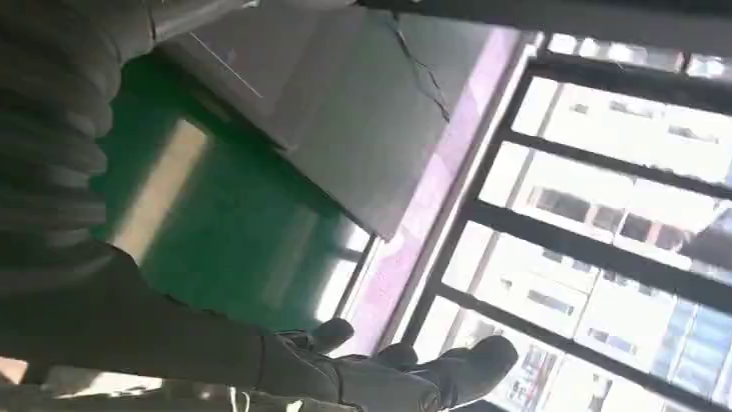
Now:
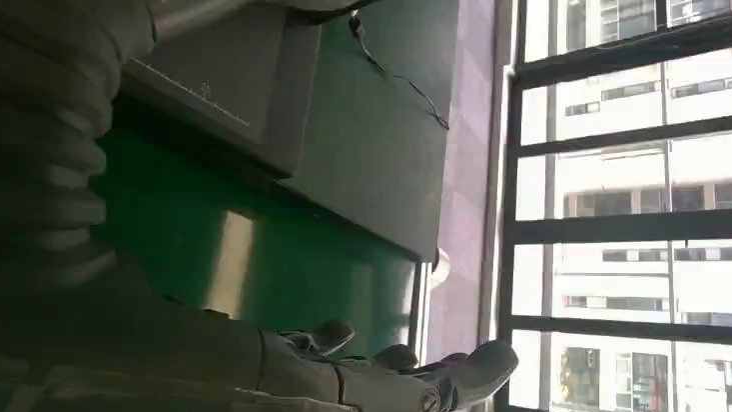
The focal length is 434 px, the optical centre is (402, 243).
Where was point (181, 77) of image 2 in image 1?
[211, 43]
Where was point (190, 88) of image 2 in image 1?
[216, 55]
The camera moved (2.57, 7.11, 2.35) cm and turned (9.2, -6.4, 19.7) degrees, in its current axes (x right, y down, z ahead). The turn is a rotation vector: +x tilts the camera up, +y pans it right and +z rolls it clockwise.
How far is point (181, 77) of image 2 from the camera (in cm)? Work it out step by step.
Match in image 1: (211, 43)
Lens distortion: small
With the camera's turn undone = (211, 43) rotated by (-9.2, 6.4, -19.7) degrees = (234, 188)
Disparity in y = 188 - 77 = 111 px
Pixels from centre = 188 - 243 = -55 px
Depth = (focal length * move down - pixels from centre * move ahead) / disparity = (434 * 7.11 - (-55) * 2.35) / 111 = (3085.74 - (-129.25)) / 111 = 3214.99 / 111 = 29.0 cm
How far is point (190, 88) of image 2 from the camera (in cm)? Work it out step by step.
Match in image 1: (216, 55)
Lens distortion: small
With the camera's turn undone = (216, 55) rotated by (-9.2, 6.4, -19.7) degrees = (241, 196)
Disparity in y = 196 - 88 = 108 px
Pixels from centre = 196 - 243 = -47 px
Depth = (focal length * move down - pixels from centre * move ahead) / disparity = (434 * 7.11 - (-47) * 2.35) / 108 = (3085.74 - (-110.45)) / 108 = 3196.19 / 108 = 29.6 cm
